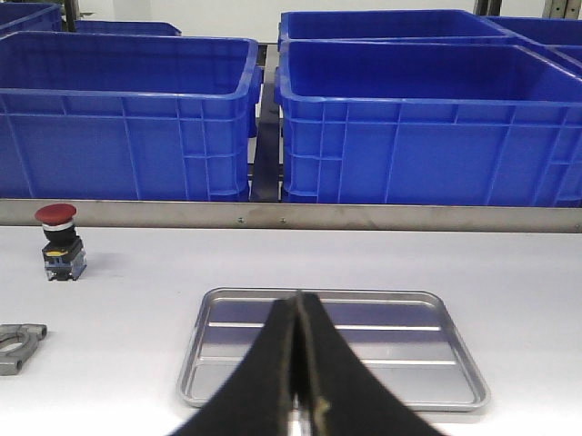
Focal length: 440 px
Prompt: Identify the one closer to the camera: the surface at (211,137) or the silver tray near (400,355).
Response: the silver tray near (400,355)

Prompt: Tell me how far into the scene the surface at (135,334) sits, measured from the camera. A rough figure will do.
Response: 0.40 m

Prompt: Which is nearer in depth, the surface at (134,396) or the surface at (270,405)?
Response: the surface at (270,405)

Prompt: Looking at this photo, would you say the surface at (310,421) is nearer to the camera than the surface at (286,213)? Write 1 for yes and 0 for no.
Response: 1

